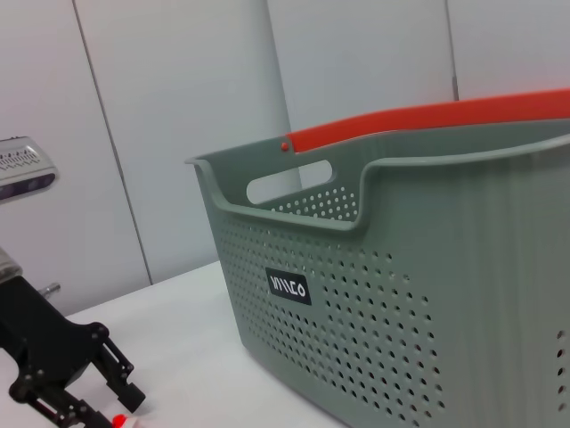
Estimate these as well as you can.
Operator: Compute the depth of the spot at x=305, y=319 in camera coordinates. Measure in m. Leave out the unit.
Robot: 0.378
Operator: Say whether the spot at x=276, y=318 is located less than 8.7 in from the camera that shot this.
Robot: no
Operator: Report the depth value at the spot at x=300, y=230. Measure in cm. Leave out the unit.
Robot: 34.3
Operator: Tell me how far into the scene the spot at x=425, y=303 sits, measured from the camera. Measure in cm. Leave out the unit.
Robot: 27.3
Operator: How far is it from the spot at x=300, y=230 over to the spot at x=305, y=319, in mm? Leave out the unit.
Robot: 73
